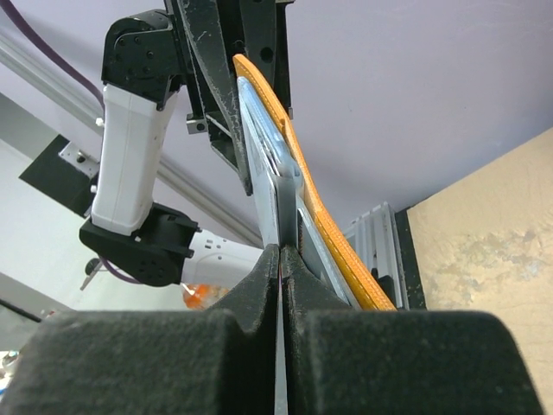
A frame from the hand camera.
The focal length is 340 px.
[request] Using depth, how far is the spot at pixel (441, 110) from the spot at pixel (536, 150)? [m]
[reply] about 0.159 metres
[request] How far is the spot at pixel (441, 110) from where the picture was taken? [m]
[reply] about 0.589 metres
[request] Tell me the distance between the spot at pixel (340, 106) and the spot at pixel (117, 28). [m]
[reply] about 0.419 metres
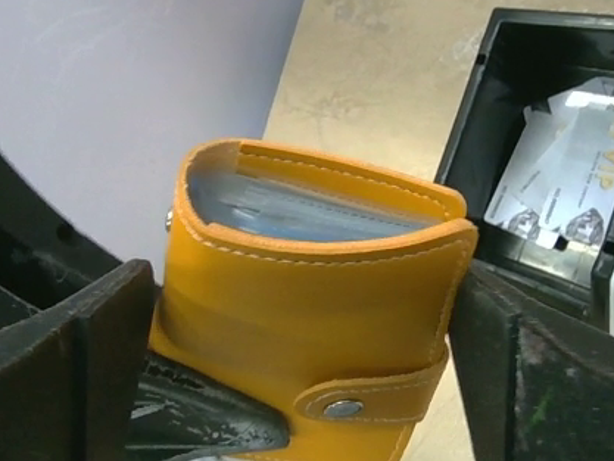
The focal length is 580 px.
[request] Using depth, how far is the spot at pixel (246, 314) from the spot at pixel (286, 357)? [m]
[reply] about 0.017 metres
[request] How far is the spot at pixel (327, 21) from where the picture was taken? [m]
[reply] about 0.573 metres
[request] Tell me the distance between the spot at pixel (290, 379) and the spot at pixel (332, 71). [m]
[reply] about 0.457 metres
